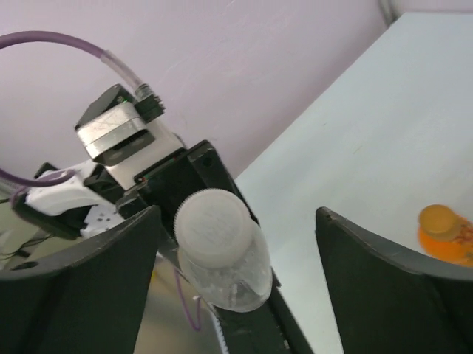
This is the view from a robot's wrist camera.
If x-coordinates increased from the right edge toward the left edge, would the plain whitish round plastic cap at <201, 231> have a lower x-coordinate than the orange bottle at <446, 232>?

no

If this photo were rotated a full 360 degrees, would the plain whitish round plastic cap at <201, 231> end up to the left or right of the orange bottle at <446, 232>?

left

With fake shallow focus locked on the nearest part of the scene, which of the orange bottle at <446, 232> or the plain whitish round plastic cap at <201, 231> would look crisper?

the plain whitish round plastic cap

